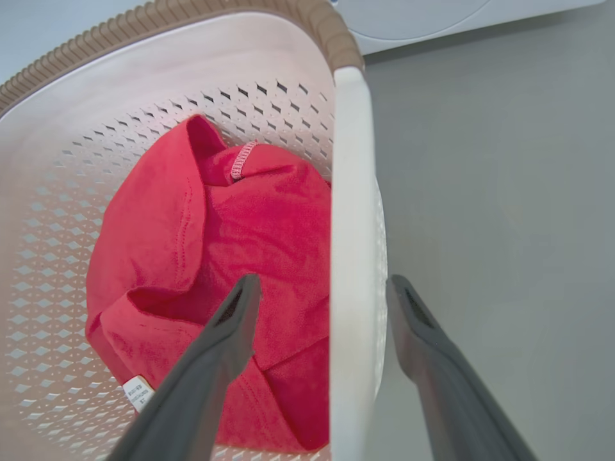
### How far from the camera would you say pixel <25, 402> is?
~0.213 meters.

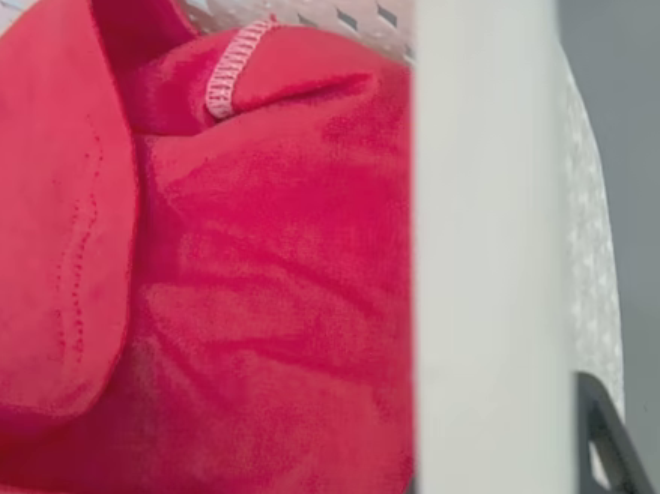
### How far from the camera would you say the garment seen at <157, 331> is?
~0.179 meters.

